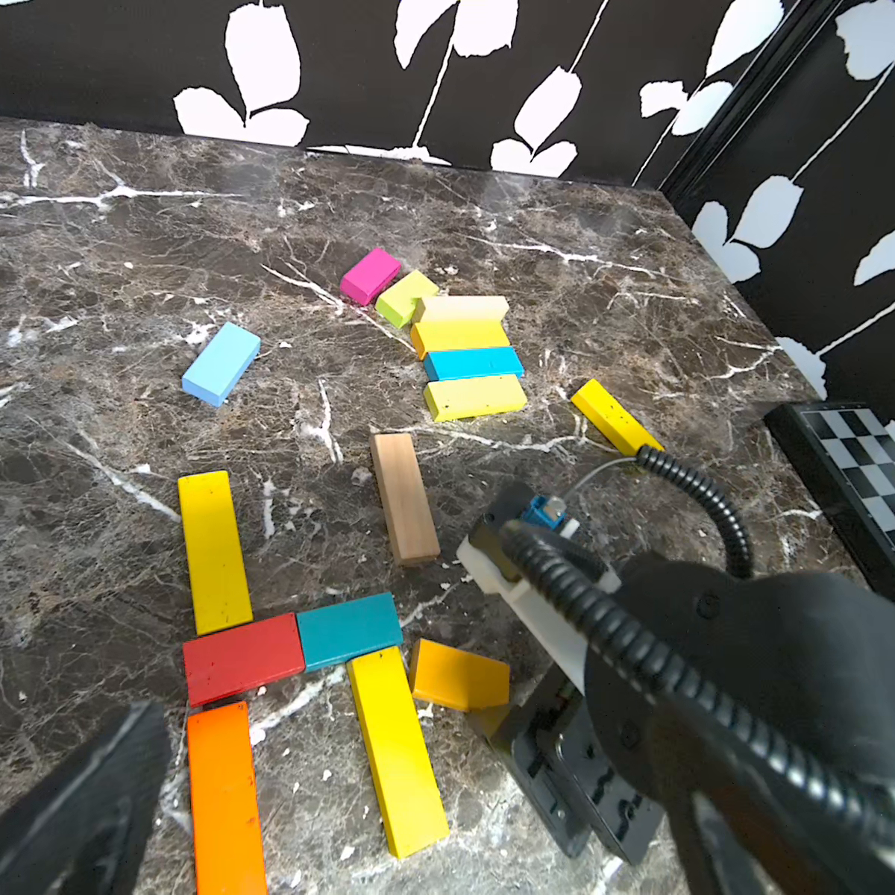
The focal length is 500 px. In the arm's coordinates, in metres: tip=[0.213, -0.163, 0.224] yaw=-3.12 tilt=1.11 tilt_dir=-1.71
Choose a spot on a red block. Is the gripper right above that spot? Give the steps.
Red block: at (241, 658)
Spot straight below the gripper: (276, 780)
Gap right in the picture ≈ -0.028 m
Gap up in the picture ≈ 0.052 m
Picture right, in the arm's axes = (cos(yaw), sin(yaw)) = (cos(-3.12), sin(-3.12)) = (-1.000, -0.022)
Picture up, in the arm's axes = (-sin(yaw), cos(yaw)) = (0.022, -1.000)
Move = gap right · picture right + gap up · picture up = -0.028 · (-1.000, -0.022) + 0.052 · (0.022, -1.000) = (0.029, -0.051) m
Goal = tip + move = (0.213, -0.163) + (0.029, -0.051) = (0.242, -0.214) m
Distance to move = √(0.029² + (-0.051)²) = 0.059 m
Lined up (within 0.02 m)? 0.059 ≥ 0.02, so no
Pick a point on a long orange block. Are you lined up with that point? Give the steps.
Long orange block: at (226, 799)
Spot straight below the gripper: (276, 780)
Gap right in the picture ≈ -0.024 m
Gap up in the picture ≈ -0.007 m
Picture right, in the arm's axes = (cos(yaw), sin(yaw)) = (cos(-3.12), sin(-3.12)) = (-1.000, -0.022)
Picture up, in the arm's axes = (-sin(yaw), cos(yaw)) = (0.022, -1.000)
Move = gap right · picture right + gap up · picture up = -0.024 · (-1.000, -0.022) + (-0.007) · (0.022, -1.000) = (0.024, 0.008) m
Goal = tip + move = (0.213, -0.163) + (0.024, 0.008) = (0.237, -0.155) m
Distance to move = √(0.024² + 0.008²) = 0.025 m
Lined up (within 0.02 m)? 0.025 ≥ 0.02, so no
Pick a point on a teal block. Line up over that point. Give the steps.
Teal block: at (349, 628)
Spot straight below the gripper: (276, 780)
Gap right in the picture ≈ 0.031 m
Gap up in the picture ≈ 0.070 m
Picture right, in the arm's axes = (cos(yaw), sin(yaw)) = (cos(-3.12), sin(-3.12)) = (-1.000, -0.022)
Picture up, in the arm's axes = (-sin(yaw), cos(yaw)) = (0.022, -1.000)
Move = gap right · picture right + gap up · picture up = 0.031 · (-1.000, -0.022) + 0.070 · (0.022, -1.000) = (-0.029, -0.071) m
Goal = tip + move = (0.213, -0.163) + (-0.029, -0.071) = (0.184, -0.234) m
Distance to move = √((-0.029)² + (-0.071)²) = 0.077 m
Lined up before moving (within 0.02 m)? 0.077 ≥ 0.02, so no
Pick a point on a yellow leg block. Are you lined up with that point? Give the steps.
Yellow leg block: at (397, 751)
Spot straight below the gripper: (276, 780)
Gap right in the picture ≈ 0.061 m
Gap up in the picture ≈ 0.013 m
Picture right, in the arm's axes = (cos(yaw), sin(yaw)) = (cos(-3.12), sin(-3.12)) = (-1.000, -0.022)
Picture up, in the arm's axes = (-sin(yaw), cos(yaw)) = (0.022, -1.000)
Move = gap right · picture right + gap up · picture up = 0.061 · (-1.000, -0.022) + 0.013 · (0.022, -1.000) = (-0.061, -0.014) m
Goal = tip + move = (0.213, -0.163) + (-0.061, -0.014) = (0.152, -0.177) m
Distance to move = √((-0.061)² + (-0.014)²) = 0.063 m
Lined up (within 0.02 m)? 0.063 ≥ 0.02, so no
